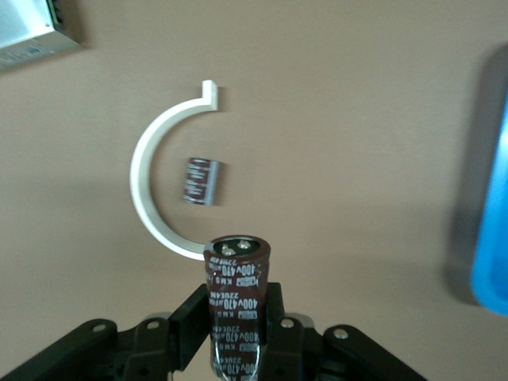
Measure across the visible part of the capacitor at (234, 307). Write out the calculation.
True span ≈ 2.4 cm
Endpoints: (209, 307), (264, 307)
Span in the image = 264 − 209 = 55 px
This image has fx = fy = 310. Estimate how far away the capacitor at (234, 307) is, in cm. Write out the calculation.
Depth = focal length × true span ÷ span in the image = 310 × 2.4 ÷ 55 = 13.5 cm
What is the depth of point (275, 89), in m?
0.32
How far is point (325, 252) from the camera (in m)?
0.33
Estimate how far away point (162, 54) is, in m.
0.33
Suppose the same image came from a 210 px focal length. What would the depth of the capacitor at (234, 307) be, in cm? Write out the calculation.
Depth = focal length × true span ÷ span in the image = 210 × 2.4 ÷ 55 = 9.2 cm
